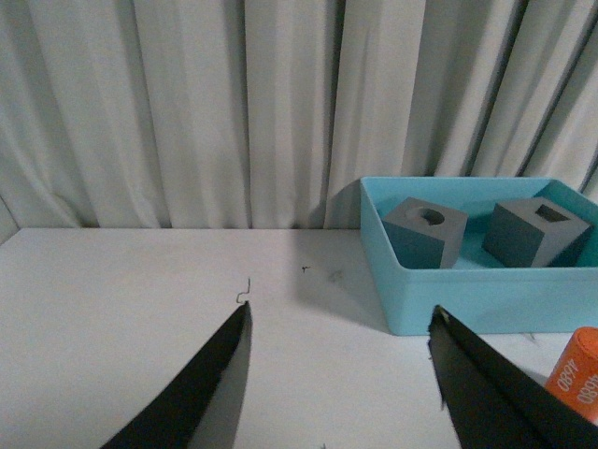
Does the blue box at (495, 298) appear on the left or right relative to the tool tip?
right
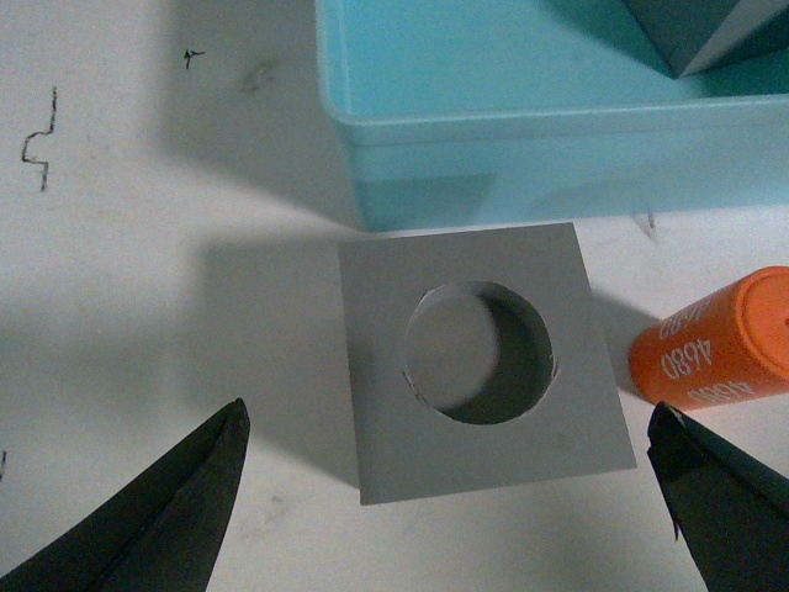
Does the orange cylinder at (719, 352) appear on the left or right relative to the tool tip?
right
